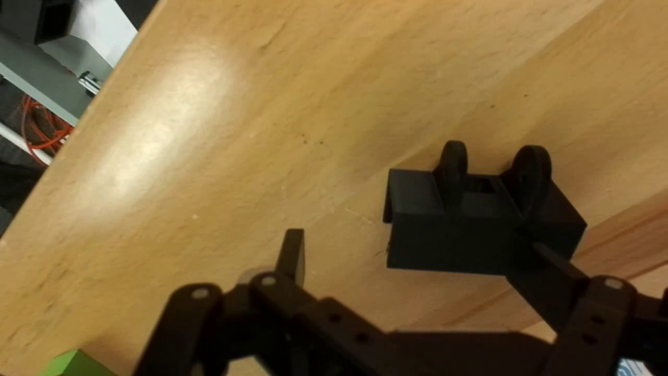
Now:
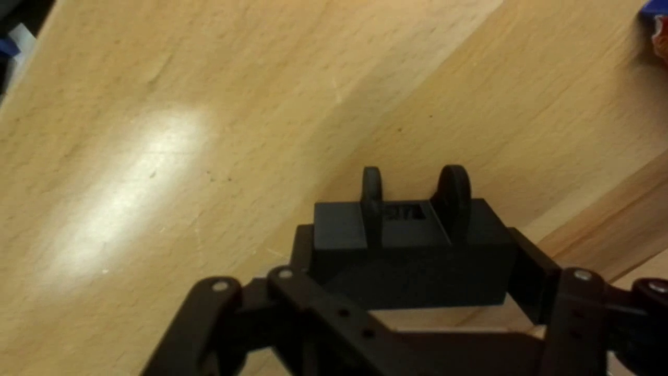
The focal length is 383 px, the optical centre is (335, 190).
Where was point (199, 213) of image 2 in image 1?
[288, 172]
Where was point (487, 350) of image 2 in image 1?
on the gripper
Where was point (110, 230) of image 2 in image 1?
[205, 181]
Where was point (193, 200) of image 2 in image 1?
[285, 159]
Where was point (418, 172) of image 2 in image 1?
[503, 148]
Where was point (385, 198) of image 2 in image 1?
[469, 171]
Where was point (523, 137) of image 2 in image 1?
[613, 122]
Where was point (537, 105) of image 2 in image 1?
[634, 91]
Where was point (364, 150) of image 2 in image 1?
[454, 123]
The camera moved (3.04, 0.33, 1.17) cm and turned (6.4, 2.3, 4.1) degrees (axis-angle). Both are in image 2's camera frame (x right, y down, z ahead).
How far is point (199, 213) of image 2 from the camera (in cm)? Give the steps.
In image 1: (288, 172)
Lens distortion: small
Corrected for the turn = (288, 172) rotated by (-6.4, -2.3, -4.1) degrees = (273, 219)
Disparity in x = 273 - 199 = 74 px
Pixels from centre = 273 - 335 = -62 px
Depth = (focal length * move right - pixels from centre * move ahead) / disparity = (383 * 3.04 - (-62) * 1.17) / 74 = (1164.32 - (-72.54)) / 74 = 1236.86 / 74 = 16.7 cm
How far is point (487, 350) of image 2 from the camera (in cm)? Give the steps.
In image 1: it moves with the camera, so can't triangulate
Estimated depth ~ 8.9 cm
